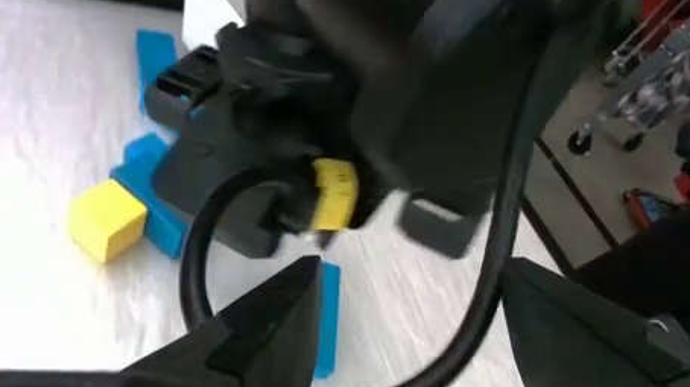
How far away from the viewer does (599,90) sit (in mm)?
2953

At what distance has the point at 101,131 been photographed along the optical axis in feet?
1.136

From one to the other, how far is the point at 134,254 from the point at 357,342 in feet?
0.500

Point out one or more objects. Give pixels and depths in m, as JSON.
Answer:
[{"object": "yellow block", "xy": [110, 220], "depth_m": 0.278}]

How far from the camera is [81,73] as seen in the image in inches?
14.59

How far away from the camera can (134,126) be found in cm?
36.0

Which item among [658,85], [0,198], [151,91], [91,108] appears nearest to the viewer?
[151,91]

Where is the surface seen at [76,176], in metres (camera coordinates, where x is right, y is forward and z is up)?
(-0.171, 0.317, 0.011)

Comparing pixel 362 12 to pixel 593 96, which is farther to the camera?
pixel 593 96

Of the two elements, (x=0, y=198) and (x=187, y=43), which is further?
(x=187, y=43)

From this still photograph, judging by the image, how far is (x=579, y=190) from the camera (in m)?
2.179

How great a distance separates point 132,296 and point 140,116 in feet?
0.484

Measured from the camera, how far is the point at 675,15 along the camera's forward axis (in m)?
2.705

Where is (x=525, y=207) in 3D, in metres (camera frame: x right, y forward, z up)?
(0.189, 0.512, -0.014)

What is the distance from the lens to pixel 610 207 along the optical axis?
2189 millimetres

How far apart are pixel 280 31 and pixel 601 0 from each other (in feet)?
0.338

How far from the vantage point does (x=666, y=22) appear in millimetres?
2760

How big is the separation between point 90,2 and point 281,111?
1.106ft
